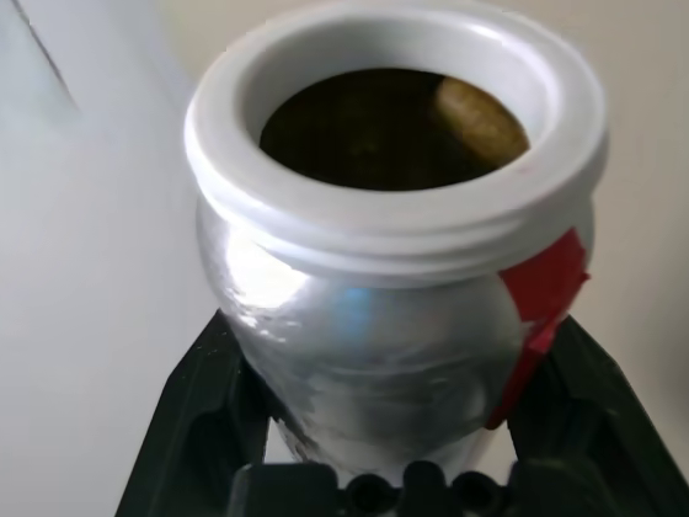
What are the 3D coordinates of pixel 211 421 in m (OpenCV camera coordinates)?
(-0.021, 0.026, 0.075)

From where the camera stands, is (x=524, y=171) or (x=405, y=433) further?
(x=405, y=433)

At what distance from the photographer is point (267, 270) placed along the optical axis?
62mm

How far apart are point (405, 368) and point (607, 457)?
0.115 feet

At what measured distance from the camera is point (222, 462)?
0.258 feet

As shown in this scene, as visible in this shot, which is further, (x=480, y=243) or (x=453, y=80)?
(x=453, y=80)

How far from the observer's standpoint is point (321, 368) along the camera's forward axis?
65mm

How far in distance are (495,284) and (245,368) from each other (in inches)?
1.88

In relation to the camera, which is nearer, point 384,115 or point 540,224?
point 540,224

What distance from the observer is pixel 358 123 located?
0.083 metres

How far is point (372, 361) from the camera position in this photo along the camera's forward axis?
0.062 m

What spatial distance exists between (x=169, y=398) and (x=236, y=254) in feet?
0.098

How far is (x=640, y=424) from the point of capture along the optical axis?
0.069 metres

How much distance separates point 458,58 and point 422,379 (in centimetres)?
4.8

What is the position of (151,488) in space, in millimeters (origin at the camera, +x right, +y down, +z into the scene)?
(-26, 31, 64)

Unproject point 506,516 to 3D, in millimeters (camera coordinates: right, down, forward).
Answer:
(19, 31, 56)

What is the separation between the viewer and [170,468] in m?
0.066

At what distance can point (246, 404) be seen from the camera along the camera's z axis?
0.273 ft

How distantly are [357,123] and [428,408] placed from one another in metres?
0.048

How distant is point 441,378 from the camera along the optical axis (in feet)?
0.214
